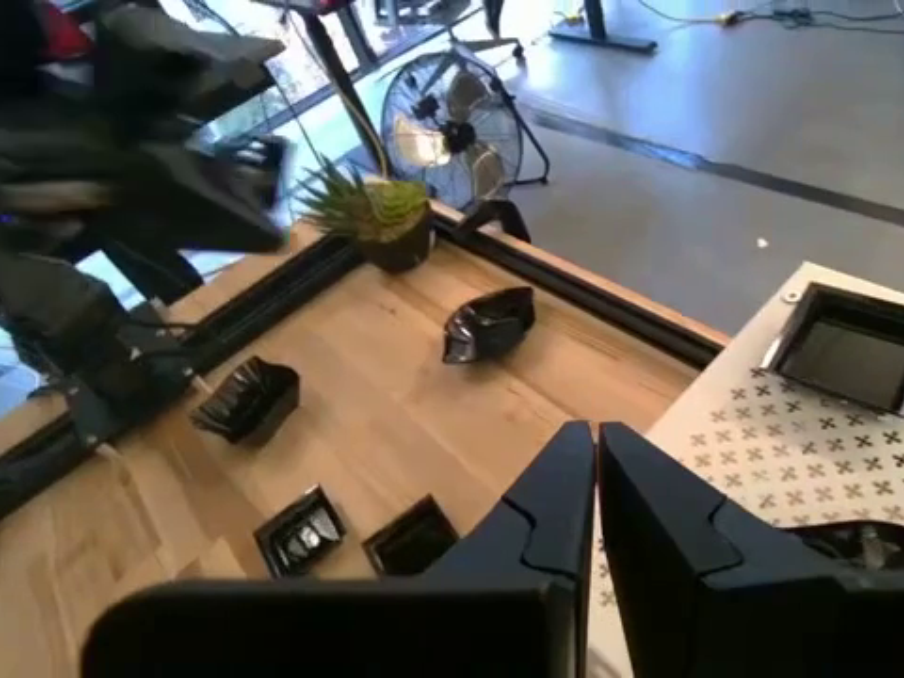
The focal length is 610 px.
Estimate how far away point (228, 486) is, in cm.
54.4
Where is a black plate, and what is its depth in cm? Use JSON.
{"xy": [855, 345], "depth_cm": 28.1}
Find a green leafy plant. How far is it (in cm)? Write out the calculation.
Pixel: (366, 209)
Opposite edges: (356, 237), (369, 180)
Size in pixels = √((369 − 356)² + (237 − 180)²) = 58 px
Real size ≈ 6.7 cm
Distance = focal length × real size / size in pixels = 610 × 6.7 / 58 = 70.5 cm
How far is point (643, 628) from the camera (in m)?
0.077
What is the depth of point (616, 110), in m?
2.703
